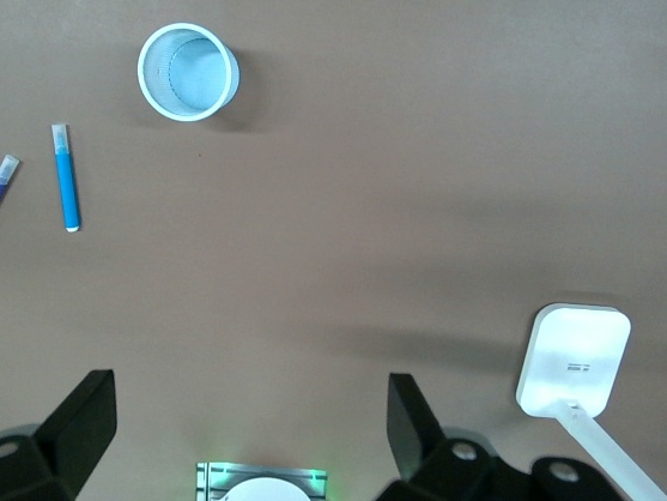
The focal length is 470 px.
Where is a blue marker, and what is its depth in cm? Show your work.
Position in the image: (60, 130)
Opposite edges: (58, 123), (73, 230)
Size in the image = √((73 - 58)² + (230 - 123)²) = 108 px
Real size ≈ 13.2 cm
Depth = focal length · real size / size in the image = 470 · 13.2 / 108 = 57.4 cm
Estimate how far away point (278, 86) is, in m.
0.535
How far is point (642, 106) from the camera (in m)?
0.534
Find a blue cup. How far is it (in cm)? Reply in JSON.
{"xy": [187, 70], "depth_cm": 52.7}
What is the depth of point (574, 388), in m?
0.619
